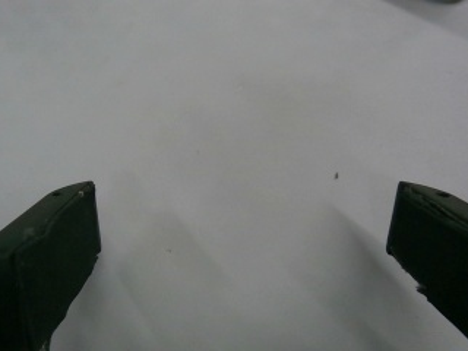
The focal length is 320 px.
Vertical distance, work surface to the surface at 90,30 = 0.000 m
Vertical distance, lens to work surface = 0.107 m
